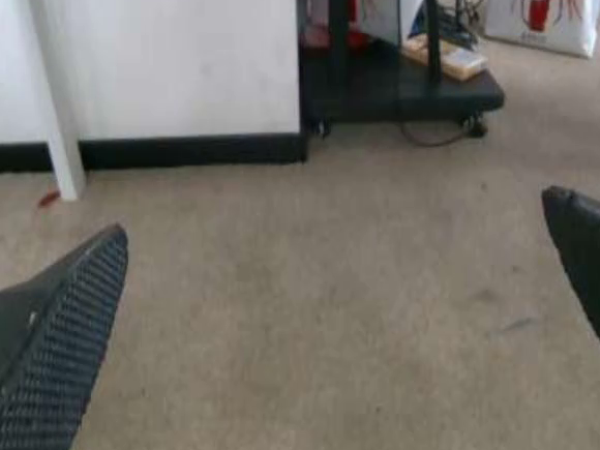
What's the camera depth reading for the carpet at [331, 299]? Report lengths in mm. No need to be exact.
roughly 721 mm
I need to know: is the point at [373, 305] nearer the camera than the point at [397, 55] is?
yes
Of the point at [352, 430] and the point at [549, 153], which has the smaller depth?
the point at [352, 430]
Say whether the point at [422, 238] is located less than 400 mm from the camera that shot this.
no
